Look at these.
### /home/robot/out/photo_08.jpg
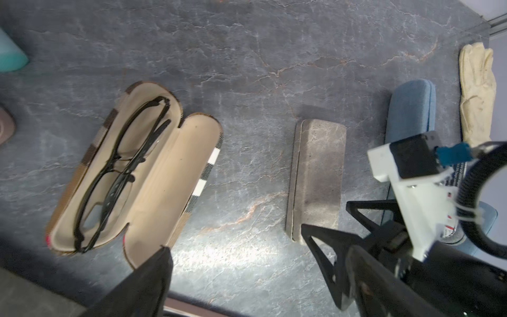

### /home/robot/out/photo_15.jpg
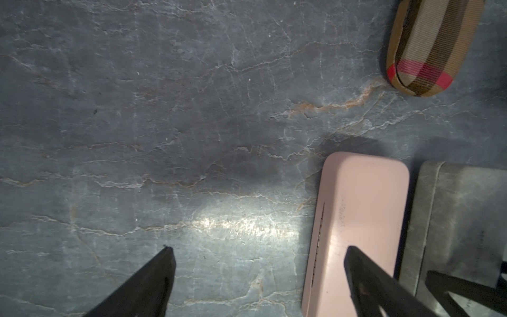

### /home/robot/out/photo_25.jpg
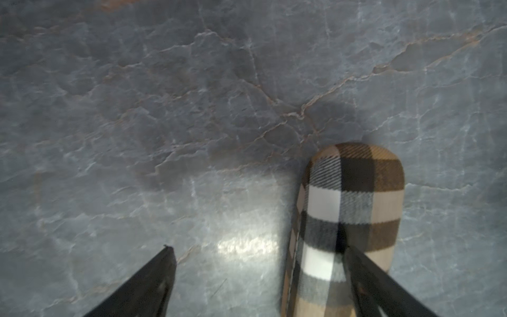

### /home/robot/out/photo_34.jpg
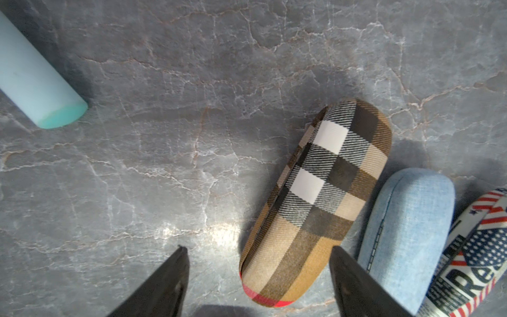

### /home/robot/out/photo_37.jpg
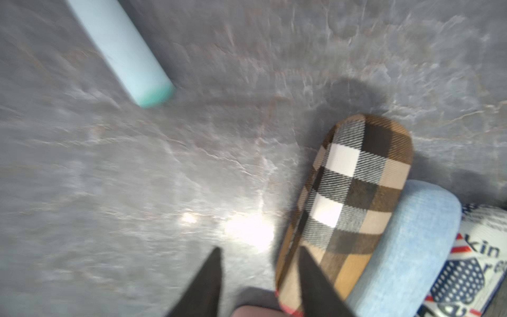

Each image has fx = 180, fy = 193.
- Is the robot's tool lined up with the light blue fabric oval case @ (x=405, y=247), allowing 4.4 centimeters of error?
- no
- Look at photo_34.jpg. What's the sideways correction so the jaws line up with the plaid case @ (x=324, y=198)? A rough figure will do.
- 4 centimeters to the right
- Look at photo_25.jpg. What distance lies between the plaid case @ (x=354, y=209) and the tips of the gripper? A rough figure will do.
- 6 centimeters
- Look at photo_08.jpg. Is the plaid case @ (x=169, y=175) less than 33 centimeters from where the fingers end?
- yes
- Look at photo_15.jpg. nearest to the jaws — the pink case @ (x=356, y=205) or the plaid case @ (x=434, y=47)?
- the pink case
